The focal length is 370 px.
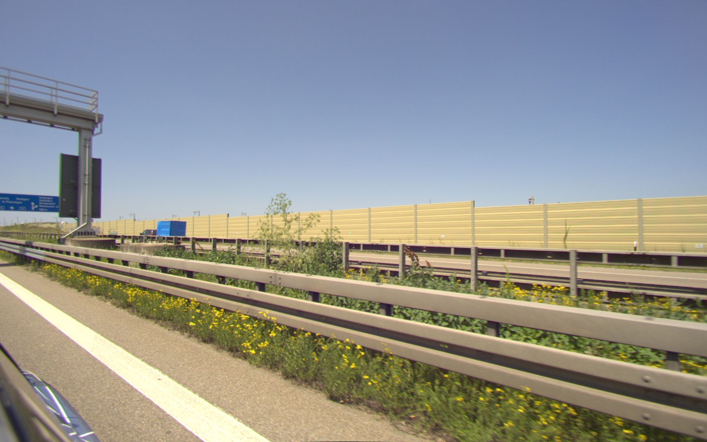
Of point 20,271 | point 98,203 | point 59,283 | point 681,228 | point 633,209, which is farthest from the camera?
point 633,209

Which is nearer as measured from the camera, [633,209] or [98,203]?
[98,203]

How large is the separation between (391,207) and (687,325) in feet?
101

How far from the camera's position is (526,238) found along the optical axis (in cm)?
2533

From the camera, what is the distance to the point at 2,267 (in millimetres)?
13999

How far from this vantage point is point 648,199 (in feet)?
69.1

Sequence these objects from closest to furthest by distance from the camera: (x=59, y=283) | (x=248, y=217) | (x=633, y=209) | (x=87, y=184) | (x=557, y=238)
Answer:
(x=59, y=283) → (x=87, y=184) → (x=633, y=209) → (x=557, y=238) → (x=248, y=217)

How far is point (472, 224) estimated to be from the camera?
91.2 ft

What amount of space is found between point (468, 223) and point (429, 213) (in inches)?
134

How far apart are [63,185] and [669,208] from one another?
101 ft

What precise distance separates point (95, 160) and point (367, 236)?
22495 mm

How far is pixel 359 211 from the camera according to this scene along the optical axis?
35.3 meters

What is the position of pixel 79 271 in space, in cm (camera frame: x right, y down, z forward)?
(-711, 133, 974)

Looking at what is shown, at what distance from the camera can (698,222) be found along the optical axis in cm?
1966

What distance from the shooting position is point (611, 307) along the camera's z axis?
90.4 inches

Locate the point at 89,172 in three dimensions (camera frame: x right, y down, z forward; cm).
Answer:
(-1141, -204, 1620)

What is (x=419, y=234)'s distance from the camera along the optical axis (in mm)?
30864

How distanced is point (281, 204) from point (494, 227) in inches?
891

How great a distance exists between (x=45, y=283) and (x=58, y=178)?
8782 millimetres

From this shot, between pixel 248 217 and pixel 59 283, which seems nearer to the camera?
pixel 59 283

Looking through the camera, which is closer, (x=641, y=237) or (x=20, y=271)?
(x=20, y=271)

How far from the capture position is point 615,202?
22.1 metres

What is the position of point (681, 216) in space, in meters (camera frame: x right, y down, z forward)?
(18.28, -0.19, 20.14)
